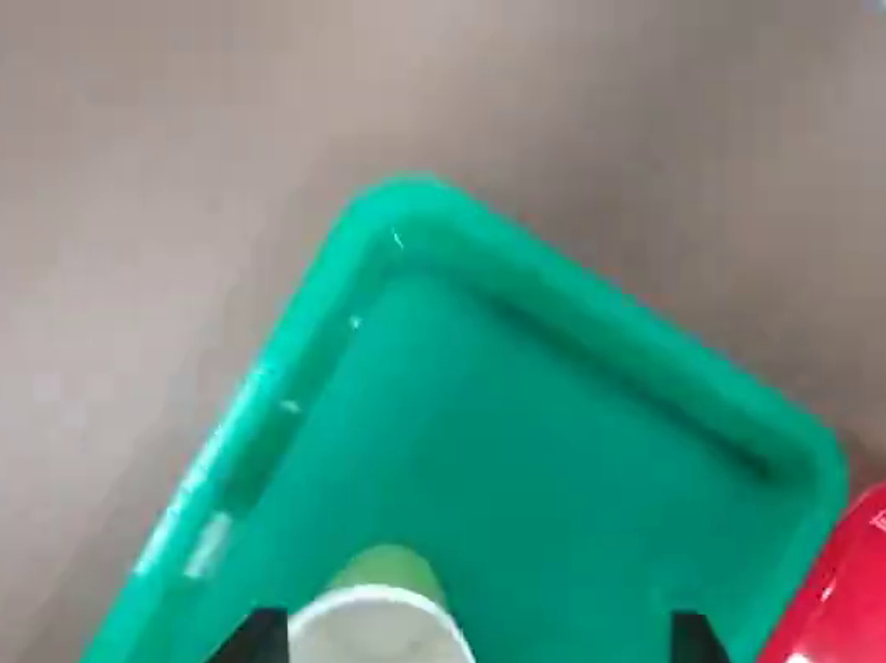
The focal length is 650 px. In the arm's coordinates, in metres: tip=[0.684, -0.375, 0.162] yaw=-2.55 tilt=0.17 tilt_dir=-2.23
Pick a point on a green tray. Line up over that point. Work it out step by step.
Green tray: at (457, 396)
Where the gripper would land: (453, 491)
Gap right in the picture ≈ 0.002 m
Gap up in the picture ≈ 0.046 m
Picture right, in the arm's axes = (cos(yaw), sin(yaw)) = (cos(-2.55), sin(-2.55)) = (-0.830, -0.558)
Picture up, in the arm's axes = (-sin(yaw), cos(yaw)) = (0.558, -0.830)
Move = gap right × picture right + gap up × picture up = 0.002 × (-0.830, -0.558) + 0.046 × (0.558, -0.830) = (0.024, -0.039) m
Target = tip + move = (0.684, -0.375) + (0.024, -0.039) = (0.708, -0.414) m
Distance to move = √(0.024² + (-0.039)²) = 0.046 m
Lined up before moving (within 0.02 m)? 0.046 ≥ 0.02, so no
